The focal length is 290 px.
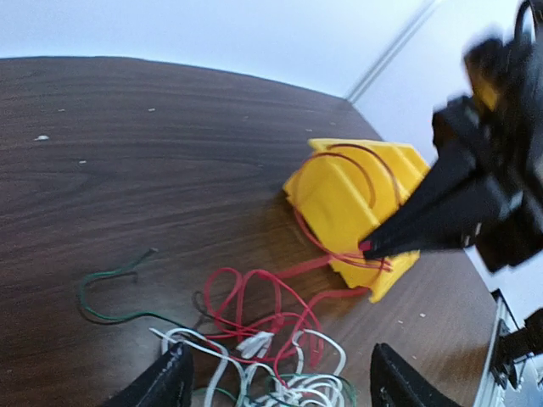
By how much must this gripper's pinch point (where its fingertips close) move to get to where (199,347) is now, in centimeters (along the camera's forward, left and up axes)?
(9.4, 5.9, -4.6)

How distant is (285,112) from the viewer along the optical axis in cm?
49.2

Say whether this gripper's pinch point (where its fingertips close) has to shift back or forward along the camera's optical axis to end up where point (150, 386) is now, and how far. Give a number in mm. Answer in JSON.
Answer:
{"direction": "back", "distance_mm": 31}

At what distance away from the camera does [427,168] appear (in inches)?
20.31

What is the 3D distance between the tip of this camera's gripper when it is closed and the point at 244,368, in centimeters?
12.3

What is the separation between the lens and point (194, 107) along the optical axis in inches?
14.14

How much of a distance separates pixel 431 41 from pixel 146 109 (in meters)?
0.748

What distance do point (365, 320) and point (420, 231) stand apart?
0.198 m

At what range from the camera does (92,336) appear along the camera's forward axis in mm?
149

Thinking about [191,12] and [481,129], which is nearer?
[481,129]

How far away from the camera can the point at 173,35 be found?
0.385 m

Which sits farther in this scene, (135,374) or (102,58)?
(102,58)

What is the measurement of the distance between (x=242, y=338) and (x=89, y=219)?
6.14 inches

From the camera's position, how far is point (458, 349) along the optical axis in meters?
0.355

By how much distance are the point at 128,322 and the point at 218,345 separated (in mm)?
69

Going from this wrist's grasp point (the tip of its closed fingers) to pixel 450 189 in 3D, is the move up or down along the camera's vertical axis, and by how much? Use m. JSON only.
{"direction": "up", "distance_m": 0.064}

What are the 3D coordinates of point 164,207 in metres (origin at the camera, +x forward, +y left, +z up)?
(0.244, 0.103, 0.004)

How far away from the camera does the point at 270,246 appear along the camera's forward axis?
0.285 m

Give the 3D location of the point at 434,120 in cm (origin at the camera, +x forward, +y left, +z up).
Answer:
(14.6, -9.2, 5.4)

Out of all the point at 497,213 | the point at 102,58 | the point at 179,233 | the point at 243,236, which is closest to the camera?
the point at 497,213

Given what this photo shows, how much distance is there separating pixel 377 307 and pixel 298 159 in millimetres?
233

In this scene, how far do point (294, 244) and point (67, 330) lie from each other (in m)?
0.231

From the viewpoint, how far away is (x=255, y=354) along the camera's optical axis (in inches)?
8.09

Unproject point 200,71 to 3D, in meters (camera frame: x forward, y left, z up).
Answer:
(0.429, 0.131, 0.237)

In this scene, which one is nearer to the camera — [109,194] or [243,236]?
[109,194]

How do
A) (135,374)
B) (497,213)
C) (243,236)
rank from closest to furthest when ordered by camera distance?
(497,213) < (135,374) < (243,236)

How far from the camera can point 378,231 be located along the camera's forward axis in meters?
0.143
